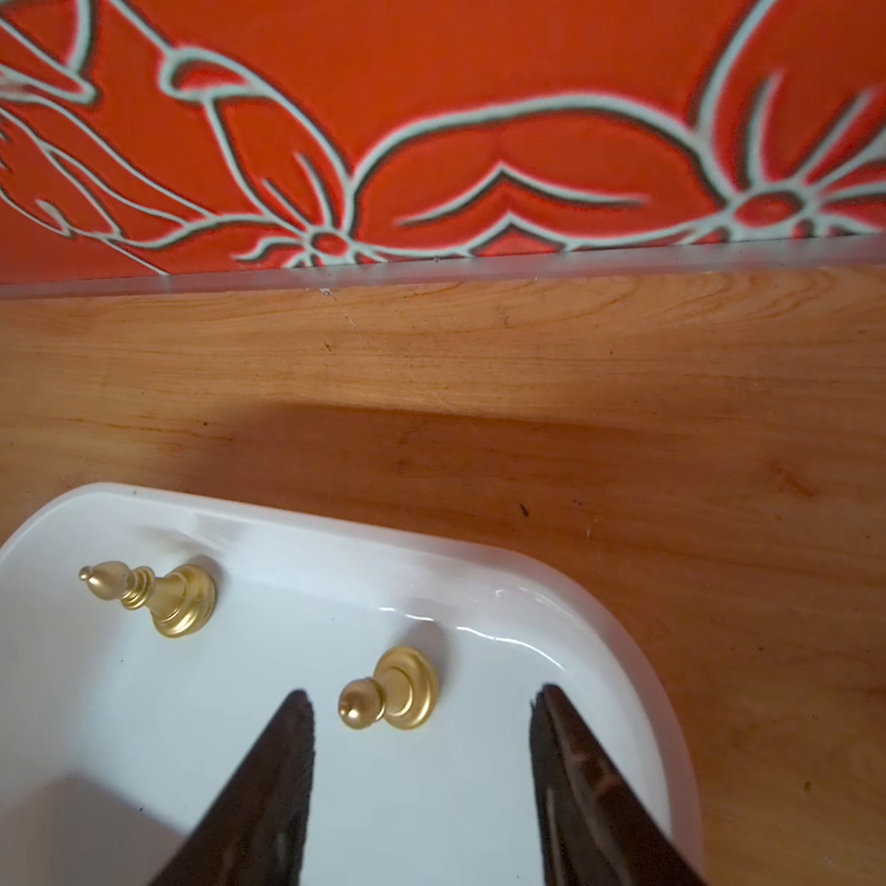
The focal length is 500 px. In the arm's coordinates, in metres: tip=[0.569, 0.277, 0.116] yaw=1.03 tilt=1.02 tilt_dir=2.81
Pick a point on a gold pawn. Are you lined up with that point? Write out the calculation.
Gold pawn: pixel (389, 698)
Where the gripper would land if lowered vertically: (513, 727)
Offset right in the image ≈ -0.040 m
Offset up in the image ≈ 0.008 m
Image right, in the arm's axes = (cos(yaw), sin(yaw)) = (cos(1.03), sin(1.03)) = (0.515, 0.857)
Image up, in the arm's axes = (-sin(yaw), cos(yaw)) = (-0.857, 0.515)
Move = offset right * image right + offset up * image up = -0.040 * (0.515, 0.857) + 0.008 * (-0.857, 0.515) = (-0.027, -0.030) m
Target = tip + move = (0.569, 0.277) + (-0.027, -0.030) = (0.542, 0.247) m
Length of the move = sqrt((-0.027)^2 + (-0.030)^2) = 0.040 m
Lined up (within 0.02 m)? 0.040 >= 0.02, so no
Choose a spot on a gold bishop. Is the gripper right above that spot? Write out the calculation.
Gold bishop: pixel (151, 595)
Where the gripper would land if lowered vertically: (513, 727)
Offset right in the image ≈ -0.140 m
Offset up in the image ≈ 0.043 m
Image right, in the arm's axes = (cos(yaw), sin(yaw)) = (cos(1.03), sin(1.03)) = (0.515, 0.857)
Image up, in the arm's axes = (-sin(yaw), cos(yaw)) = (-0.857, 0.515)
Move = offset right * image right + offset up * image up = -0.140 * (0.515, 0.857) + 0.043 * (-0.857, 0.515) = (-0.109, -0.098) m
Target = tip + move = (0.569, 0.277) + (-0.109, -0.098) = (0.460, 0.179) m
Length of the move = sqrt((-0.109)^2 + (-0.098)^2) = 0.147 m
Lined up (within 0.02 m)? 0.147 >= 0.02, so no
